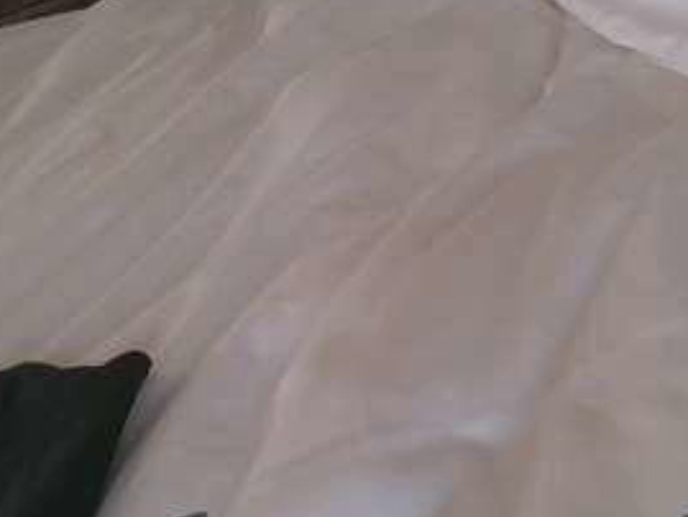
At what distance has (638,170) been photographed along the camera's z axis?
1.519ft

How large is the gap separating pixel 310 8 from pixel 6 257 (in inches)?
15.76

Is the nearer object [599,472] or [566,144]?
[599,472]

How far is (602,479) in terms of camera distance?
31.1 centimetres

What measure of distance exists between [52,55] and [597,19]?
2.517 feet

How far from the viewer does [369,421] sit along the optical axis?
0.375 meters

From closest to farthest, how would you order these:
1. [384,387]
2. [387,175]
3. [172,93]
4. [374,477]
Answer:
[374,477] → [384,387] → [387,175] → [172,93]

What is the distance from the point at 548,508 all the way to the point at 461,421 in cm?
5.7

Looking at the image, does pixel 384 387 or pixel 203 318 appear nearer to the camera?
pixel 384 387

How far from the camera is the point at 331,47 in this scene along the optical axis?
818 millimetres

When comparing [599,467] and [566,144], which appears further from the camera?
[566,144]

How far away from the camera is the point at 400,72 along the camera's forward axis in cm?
71.6

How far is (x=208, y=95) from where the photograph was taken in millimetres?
822

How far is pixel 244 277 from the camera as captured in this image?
53.3cm

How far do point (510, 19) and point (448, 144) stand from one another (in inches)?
9.18

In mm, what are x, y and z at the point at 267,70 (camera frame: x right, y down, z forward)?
(-61, -151, 823)

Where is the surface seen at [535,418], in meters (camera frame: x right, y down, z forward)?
(0.067, 0.056, 0.346)

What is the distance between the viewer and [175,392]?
0.457 m

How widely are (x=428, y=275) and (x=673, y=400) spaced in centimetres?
13.9

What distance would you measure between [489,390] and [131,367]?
0.177 m

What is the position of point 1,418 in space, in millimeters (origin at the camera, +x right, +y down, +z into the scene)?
(-160, 75, 474)

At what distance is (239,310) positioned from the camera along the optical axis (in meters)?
0.503

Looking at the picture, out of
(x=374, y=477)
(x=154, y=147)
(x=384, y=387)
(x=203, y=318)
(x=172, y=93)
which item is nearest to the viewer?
(x=374, y=477)
